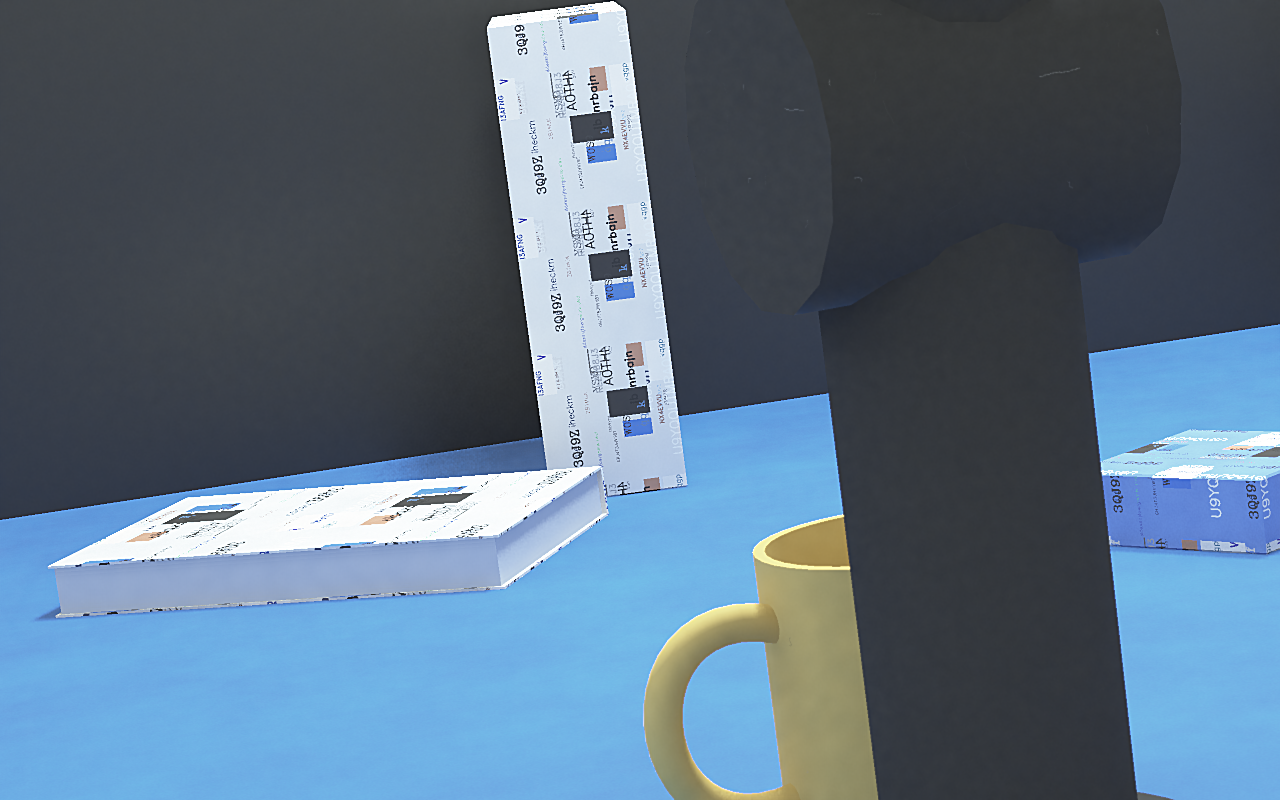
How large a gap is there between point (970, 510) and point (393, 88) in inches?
36.41

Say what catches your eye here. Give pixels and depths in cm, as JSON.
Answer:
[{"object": "book", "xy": [334, 543], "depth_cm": 123.9}]

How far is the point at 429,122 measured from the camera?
5.066 feet

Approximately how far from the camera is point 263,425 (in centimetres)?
155.1

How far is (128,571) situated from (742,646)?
1.018 feet

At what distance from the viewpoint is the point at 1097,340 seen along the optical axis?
1.61m

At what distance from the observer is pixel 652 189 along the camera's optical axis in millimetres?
1565

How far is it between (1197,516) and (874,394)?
48.7cm

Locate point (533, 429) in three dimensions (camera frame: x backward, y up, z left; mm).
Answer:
(-1572, -15, 53)

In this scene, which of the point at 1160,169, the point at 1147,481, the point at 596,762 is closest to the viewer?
the point at 1160,169

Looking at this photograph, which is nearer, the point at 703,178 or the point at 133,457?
the point at 703,178

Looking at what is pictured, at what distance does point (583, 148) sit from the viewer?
1.36m

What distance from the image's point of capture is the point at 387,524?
49.80 inches

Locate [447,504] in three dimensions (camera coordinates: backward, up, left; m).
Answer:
(-1.292, -0.043, 0.079)

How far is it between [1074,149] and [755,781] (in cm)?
31.0

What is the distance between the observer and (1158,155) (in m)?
0.65

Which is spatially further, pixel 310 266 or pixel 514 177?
pixel 310 266

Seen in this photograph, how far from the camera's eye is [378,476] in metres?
1.52
